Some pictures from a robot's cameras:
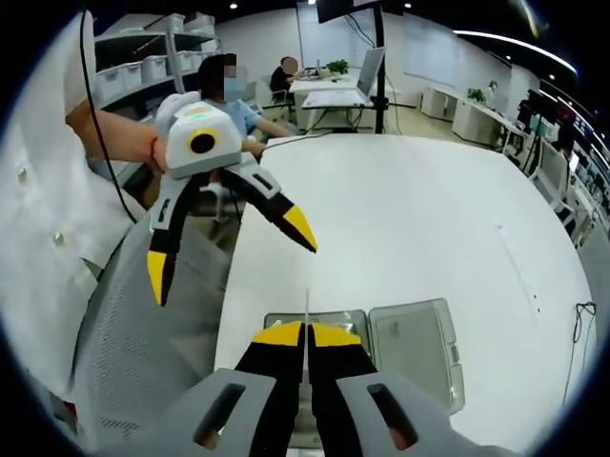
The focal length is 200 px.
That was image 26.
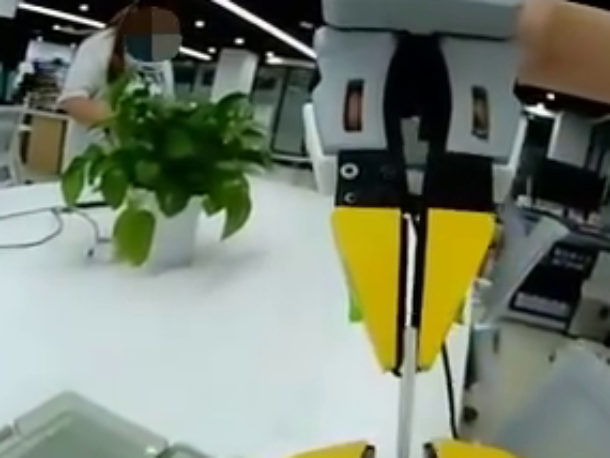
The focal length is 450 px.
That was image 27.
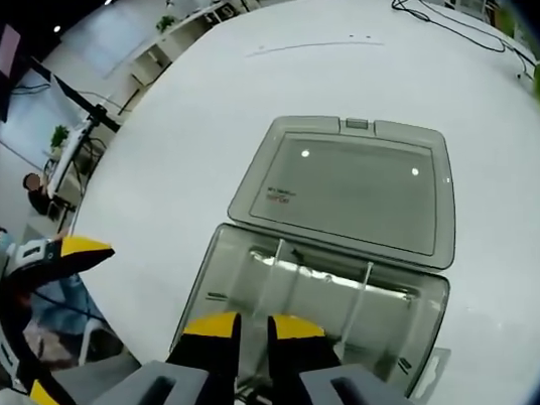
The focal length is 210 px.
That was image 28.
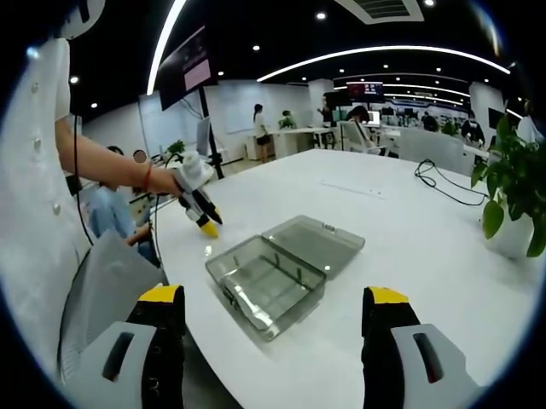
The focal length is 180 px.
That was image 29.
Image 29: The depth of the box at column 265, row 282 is 28.1 centimetres.
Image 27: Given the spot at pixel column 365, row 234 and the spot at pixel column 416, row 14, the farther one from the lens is the spot at pixel column 416, row 14.
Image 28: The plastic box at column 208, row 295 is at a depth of 14.5 centimetres.
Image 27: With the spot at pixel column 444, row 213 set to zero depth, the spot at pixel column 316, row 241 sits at 98.2 centimetres.
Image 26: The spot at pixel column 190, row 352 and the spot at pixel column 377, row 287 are 28.4 centimetres apart.
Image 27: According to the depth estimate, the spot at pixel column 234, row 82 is 540.9 centimetres from the camera.
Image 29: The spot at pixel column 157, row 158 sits 314.5 centimetres from the camera.
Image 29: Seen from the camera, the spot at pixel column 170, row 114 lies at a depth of 386.6 centimetres.
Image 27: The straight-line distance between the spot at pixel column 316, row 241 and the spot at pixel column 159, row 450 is 84.6 centimetres.
